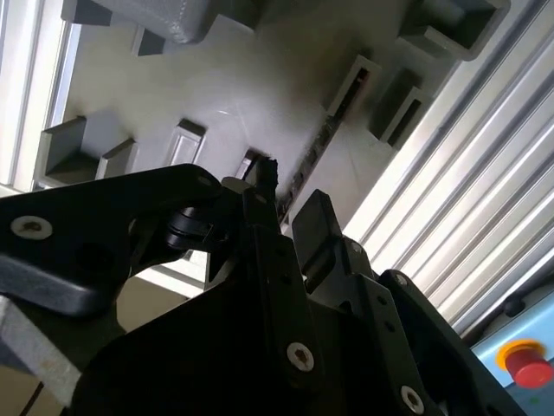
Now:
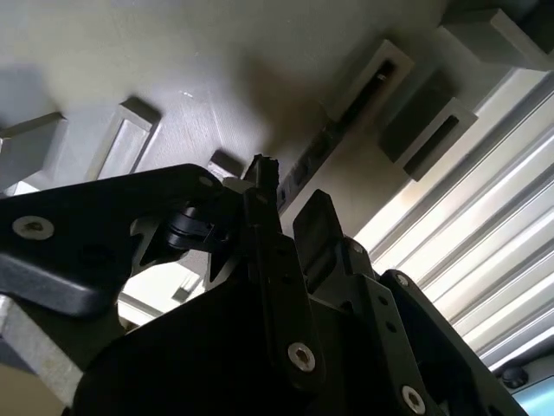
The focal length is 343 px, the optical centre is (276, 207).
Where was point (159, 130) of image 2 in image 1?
[205, 140]
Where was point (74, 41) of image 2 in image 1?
[141, 86]
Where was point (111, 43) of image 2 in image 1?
[166, 84]
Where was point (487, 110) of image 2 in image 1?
[447, 90]
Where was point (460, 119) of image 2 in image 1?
[421, 101]
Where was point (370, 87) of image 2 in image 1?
[353, 88]
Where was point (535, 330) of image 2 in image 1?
[525, 265]
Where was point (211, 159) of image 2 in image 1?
[245, 157]
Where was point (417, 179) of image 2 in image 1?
[399, 150]
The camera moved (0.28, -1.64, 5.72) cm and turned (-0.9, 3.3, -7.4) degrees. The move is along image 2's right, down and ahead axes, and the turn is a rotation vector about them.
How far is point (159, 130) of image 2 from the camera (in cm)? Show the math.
Same point in image 1: (205, 140)
Lens distortion: small
With the camera's turn undone = (205, 140) rotated by (0.9, -3.3, 7.4) degrees = (194, 123)
Disparity in x = 194 − 159 = 35 px
Pixels from centre = 194 − 276 = -82 px
Depth = (focal length × move right − pixels from centre × move ahead) ÷ disparity = (343 × 0.28 − (-82) × 5.72) ÷ 35 = (96.04 − (-469.04)) ÷ 35 = 565.08 ÷ 35 = 16.1 cm
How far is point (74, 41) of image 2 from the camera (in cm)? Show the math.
Same point in image 1: (141, 86)
Lens distortion: small
With the camera's turn undone = (141, 86) rotated by (0.9, -3.3, 7.4) degrees = (135, 59)
Disparity in x = 135 − 74 = 61 px
Pixels from centre = 135 − 276 = -141 px
Depth = (focal length × move right − pixels from centre × move ahead) ÷ disparity = (343 × 0.28 − (-141) × 5.72) ÷ 61 = (96.04 − (-806.52)) ÷ 61 = 902.56 ÷ 61 = 14.8 cm
